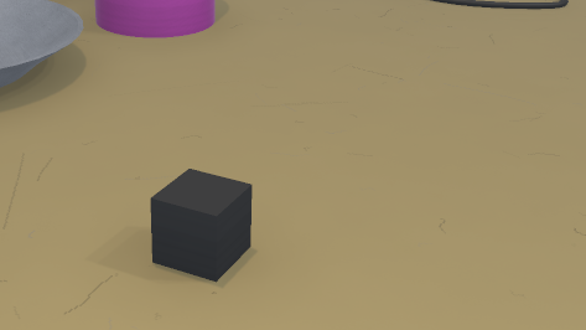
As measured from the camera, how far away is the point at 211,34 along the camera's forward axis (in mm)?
570

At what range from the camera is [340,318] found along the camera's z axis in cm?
29.7

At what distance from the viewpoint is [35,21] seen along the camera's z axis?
0.53 metres

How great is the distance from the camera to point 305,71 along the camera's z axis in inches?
20.19

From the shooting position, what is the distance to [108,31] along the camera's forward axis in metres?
0.57

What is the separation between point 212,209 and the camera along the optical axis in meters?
0.30

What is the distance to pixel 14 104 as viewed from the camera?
1.477ft

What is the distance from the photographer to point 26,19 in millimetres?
535

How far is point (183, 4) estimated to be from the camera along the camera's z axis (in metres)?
0.56

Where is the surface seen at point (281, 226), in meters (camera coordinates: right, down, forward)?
(-0.005, 0.025, 0.350)
